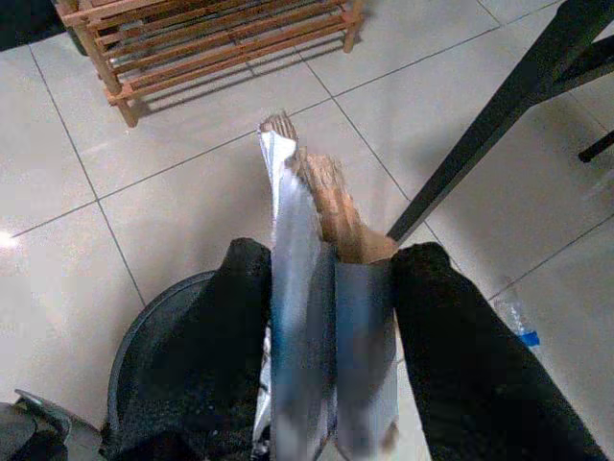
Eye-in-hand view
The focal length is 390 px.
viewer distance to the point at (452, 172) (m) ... 0.43
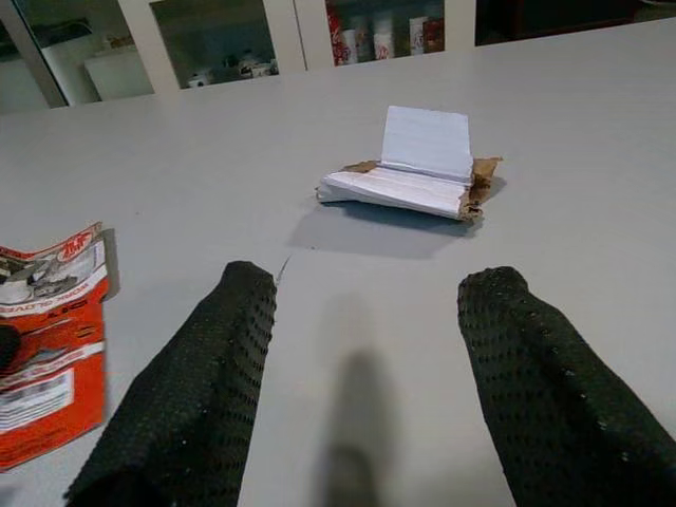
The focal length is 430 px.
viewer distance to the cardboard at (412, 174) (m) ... 0.26
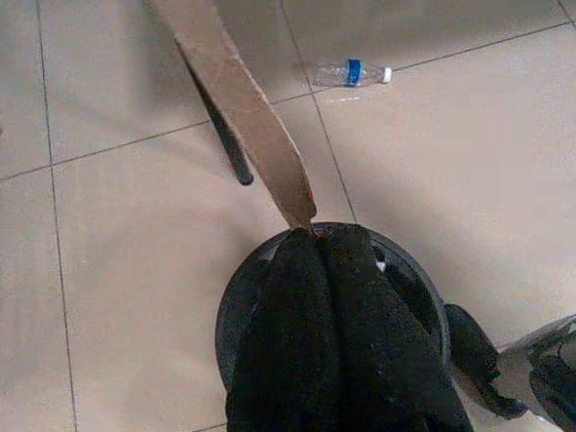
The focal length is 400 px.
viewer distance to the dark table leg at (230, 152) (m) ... 0.63
